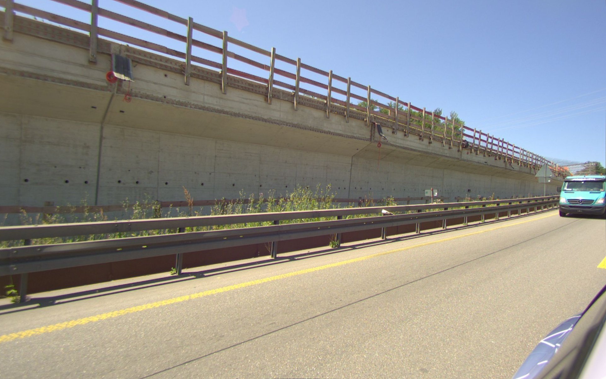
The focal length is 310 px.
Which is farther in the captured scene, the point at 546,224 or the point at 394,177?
the point at 394,177

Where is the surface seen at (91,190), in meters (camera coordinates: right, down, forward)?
(-5.40, 0.02, 7.94)

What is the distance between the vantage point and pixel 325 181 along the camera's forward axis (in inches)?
536

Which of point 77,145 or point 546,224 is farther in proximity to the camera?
point 546,224

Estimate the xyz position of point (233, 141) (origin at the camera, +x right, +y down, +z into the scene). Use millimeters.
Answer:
(-2338, -1544, 10533)

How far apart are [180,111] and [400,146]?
10814mm

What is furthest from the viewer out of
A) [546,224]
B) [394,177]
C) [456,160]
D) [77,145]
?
[456,160]

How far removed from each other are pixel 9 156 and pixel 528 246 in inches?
496

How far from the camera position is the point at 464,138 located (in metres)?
20.3

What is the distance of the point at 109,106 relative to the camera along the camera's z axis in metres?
7.59

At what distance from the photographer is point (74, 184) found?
7.69 m

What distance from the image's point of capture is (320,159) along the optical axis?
43.8ft

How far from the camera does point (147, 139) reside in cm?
874

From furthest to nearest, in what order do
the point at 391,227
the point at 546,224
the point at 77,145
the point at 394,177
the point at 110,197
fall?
the point at 394,177
the point at 546,224
the point at 391,227
the point at 110,197
the point at 77,145

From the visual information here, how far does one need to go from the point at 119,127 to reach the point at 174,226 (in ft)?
15.3

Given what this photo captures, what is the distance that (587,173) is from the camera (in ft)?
66.5

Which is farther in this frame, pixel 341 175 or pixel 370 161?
pixel 370 161

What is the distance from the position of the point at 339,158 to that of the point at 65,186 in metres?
10.0

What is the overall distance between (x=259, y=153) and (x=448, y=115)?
12.7 meters

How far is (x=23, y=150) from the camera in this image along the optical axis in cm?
704

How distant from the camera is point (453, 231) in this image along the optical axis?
10.8m

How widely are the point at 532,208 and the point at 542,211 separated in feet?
3.66

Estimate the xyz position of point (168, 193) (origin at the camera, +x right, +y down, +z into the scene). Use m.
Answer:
(-3.97, 0.12, 9.23)
